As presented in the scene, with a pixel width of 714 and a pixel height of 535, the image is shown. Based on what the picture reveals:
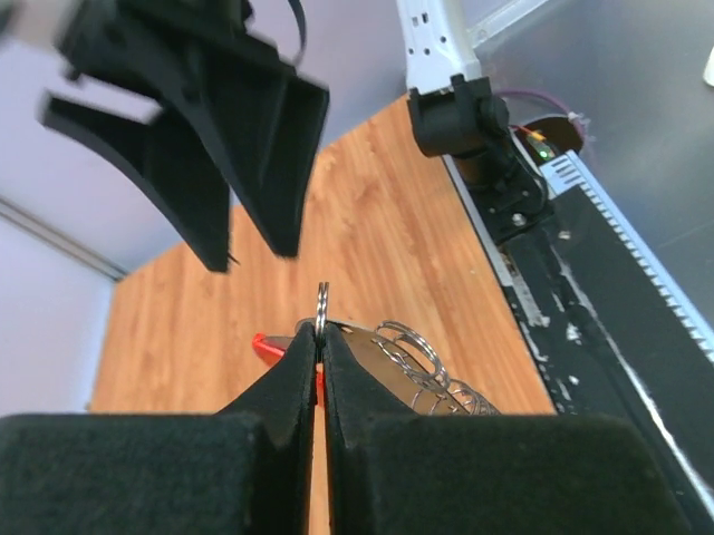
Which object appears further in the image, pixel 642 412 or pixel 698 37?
pixel 698 37

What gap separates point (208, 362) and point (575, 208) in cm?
52.2

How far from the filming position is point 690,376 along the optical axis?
0.39 metres

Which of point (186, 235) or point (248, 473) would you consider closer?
point (248, 473)

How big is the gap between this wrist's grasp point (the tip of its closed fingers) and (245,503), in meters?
0.12

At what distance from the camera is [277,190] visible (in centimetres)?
21.5

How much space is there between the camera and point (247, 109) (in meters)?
0.21

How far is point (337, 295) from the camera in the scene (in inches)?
24.74

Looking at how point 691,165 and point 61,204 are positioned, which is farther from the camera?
point 61,204

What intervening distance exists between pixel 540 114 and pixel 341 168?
297 mm

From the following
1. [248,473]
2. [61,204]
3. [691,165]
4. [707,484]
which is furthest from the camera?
[61,204]

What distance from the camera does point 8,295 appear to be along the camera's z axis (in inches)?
31.25

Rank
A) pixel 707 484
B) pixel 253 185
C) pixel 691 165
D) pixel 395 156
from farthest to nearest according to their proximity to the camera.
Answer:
1. pixel 395 156
2. pixel 691 165
3. pixel 707 484
4. pixel 253 185

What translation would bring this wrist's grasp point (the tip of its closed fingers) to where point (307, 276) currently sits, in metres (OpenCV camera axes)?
(-0.060, -0.006, 0.531)

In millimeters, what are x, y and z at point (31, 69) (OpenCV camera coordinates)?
(-493, -300, 692)

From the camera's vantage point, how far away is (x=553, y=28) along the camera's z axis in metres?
0.67

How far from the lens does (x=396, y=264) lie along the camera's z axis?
60.3 centimetres

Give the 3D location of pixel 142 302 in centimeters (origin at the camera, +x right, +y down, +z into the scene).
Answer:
(-40.9, 6.7, 88.6)

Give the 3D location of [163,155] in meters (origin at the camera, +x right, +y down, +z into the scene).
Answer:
(-0.102, -0.059, 0.247)

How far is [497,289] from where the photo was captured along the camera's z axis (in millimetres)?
515

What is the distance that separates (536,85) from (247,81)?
53.3 cm

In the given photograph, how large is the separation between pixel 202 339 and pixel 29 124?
1.507ft

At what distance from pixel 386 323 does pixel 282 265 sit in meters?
0.24

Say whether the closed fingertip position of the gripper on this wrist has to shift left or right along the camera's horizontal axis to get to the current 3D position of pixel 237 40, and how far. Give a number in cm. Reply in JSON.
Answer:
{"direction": "left", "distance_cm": 3.7}

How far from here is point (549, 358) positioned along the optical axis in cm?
45.1

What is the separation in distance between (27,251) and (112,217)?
0.541 feet

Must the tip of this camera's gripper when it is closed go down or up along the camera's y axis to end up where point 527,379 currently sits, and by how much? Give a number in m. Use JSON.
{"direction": "down", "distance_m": 0.083}
